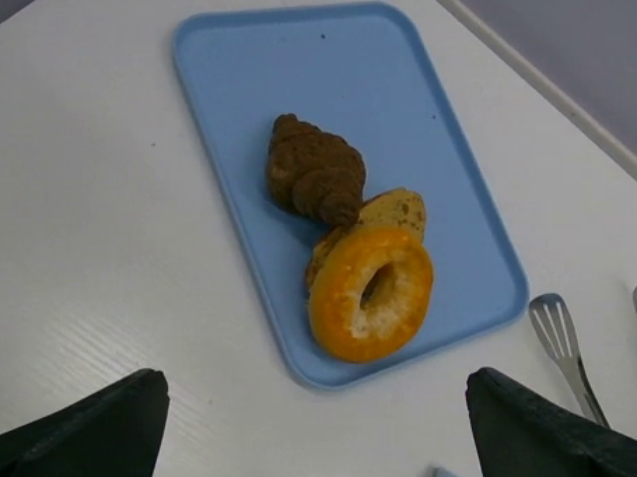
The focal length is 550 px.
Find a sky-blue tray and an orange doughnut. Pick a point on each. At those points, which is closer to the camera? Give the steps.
Sky-blue tray: at (363, 62), depth: about 46.8 cm
Orange doughnut: at (370, 293), depth: about 38.0 cm
Compare the depths: 38.0 < 46.8
Answer: orange doughnut
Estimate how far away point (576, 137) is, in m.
0.535
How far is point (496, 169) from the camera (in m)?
0.489
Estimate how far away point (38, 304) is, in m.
0.334
